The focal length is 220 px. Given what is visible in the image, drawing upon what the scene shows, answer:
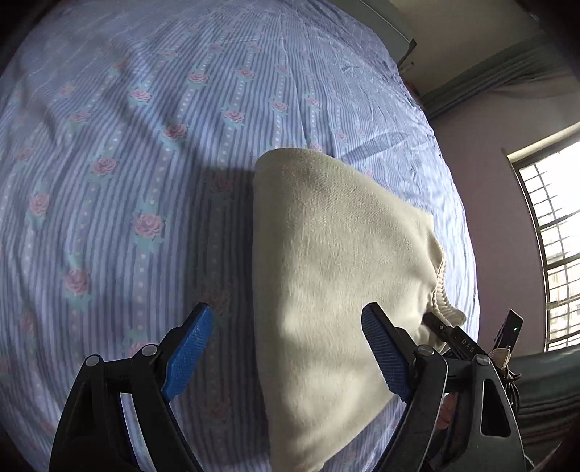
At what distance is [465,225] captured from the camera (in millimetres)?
681

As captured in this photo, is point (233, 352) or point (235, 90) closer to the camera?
point (233, 352)

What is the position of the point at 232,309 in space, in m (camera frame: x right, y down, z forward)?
(-0.040, 0.045, 0.155)

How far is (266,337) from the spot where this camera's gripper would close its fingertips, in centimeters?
2.6

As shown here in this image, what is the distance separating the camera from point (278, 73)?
26.0 centimetres

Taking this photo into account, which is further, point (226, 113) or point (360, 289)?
point (226, 113)

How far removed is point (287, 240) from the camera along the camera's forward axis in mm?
147

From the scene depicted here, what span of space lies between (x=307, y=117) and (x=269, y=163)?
15.2 cm

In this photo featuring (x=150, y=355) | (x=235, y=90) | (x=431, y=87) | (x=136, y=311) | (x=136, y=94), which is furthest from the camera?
(x=431, y=87)

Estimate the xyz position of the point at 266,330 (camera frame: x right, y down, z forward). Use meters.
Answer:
(-0.013, 0.053, 0.134)

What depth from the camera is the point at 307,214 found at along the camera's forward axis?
0.506 feet

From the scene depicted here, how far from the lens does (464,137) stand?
122.7 cm

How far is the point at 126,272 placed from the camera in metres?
0.120

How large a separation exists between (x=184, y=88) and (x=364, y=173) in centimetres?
26.3

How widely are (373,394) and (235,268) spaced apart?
0.160 meters

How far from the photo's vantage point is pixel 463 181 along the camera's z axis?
4.206ft

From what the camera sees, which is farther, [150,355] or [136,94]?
[136,94]

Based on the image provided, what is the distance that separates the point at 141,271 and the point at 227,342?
0.259ft

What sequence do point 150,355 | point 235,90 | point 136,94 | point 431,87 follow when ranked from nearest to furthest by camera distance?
1. point 150,355
2. point 136,94
3. point 235,90
4. point 431,87

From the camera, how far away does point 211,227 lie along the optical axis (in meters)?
0.161

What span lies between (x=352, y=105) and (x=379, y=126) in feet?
0.276

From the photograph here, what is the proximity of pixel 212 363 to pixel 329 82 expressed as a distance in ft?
1.532

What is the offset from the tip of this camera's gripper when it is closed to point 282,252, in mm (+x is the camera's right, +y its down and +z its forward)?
(-3, -31, 14)

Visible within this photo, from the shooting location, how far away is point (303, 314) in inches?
5.51

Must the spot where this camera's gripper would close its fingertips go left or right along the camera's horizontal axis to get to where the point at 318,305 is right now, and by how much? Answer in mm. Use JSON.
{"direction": "right", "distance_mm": 21}

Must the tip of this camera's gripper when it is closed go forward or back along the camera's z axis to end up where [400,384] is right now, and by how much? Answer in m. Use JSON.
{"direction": "back", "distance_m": 0.069}

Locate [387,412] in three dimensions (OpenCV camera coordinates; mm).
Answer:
(136, 225, 221)
